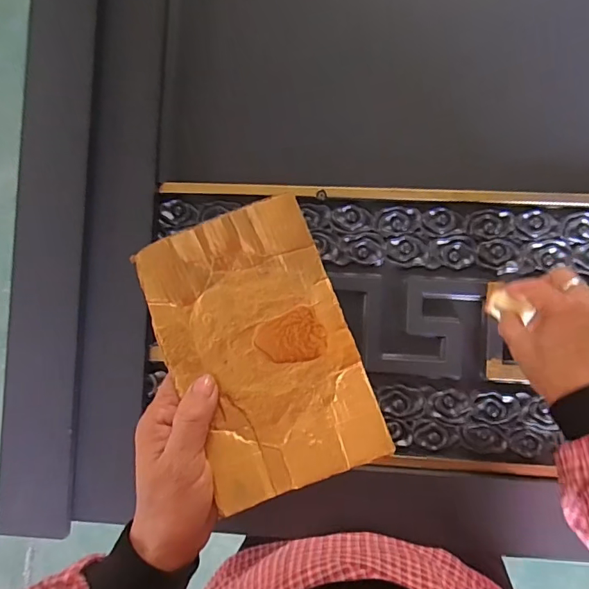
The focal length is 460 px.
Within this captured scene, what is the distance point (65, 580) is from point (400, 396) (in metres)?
0.30

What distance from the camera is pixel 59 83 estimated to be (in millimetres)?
456

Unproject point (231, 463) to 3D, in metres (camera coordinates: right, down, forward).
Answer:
(-0.038, 0.102, 0.278)

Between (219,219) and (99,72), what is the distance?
0.28 meters

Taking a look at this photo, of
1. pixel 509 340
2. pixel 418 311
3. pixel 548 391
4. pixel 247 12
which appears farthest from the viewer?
pixel 247 12

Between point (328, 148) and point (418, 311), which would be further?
point (328, 148)

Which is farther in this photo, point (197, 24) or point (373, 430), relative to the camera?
point (197, 24)

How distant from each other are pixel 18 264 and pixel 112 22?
251 millimetres

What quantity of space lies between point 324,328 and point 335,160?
0.34 metres

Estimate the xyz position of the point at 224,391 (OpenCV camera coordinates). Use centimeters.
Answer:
(-4.4, 6.1, 28.8)

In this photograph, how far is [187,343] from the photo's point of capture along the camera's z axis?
28.9 centimetres

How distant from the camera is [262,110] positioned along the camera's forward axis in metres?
0.53

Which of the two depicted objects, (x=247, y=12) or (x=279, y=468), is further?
(x=247, y=12)

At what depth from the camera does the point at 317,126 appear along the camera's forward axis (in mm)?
559

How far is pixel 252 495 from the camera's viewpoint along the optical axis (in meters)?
0.27

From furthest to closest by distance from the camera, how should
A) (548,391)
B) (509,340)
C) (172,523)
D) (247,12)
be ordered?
(247,12)
(509,340)
(548,391)
(172,523)

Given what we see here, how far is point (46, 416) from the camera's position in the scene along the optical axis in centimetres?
44.0

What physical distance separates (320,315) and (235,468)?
105 mm

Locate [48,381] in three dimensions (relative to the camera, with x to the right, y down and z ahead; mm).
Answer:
(-235, 83, 441)

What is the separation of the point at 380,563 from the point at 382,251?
269mm

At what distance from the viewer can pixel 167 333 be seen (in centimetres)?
28.7

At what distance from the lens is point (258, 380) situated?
0.29 m

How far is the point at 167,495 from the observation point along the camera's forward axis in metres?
0.25
